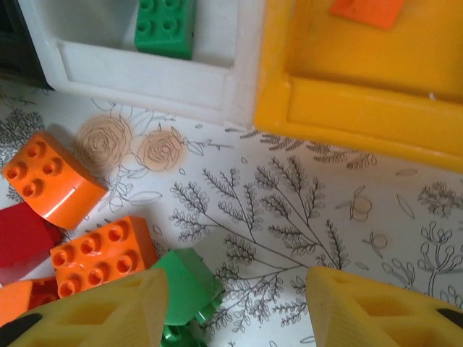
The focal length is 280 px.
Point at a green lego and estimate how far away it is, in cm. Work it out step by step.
Pixel: (164, 28)
Edges: (136, 25), (192, 29)
Size in pixels = sqrt((192 - 136)**2 + (29 - 25)**2) = 56 px
Real size ~ 3.4 cm
Distance from the camera = focal length * real size / size in pixels = 280 * 3.4 / 56 = 17.0 cm
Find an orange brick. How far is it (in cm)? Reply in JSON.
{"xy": [118, 249], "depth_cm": 14.4}
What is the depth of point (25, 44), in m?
0.15
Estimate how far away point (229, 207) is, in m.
0.16
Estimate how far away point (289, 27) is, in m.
0.11
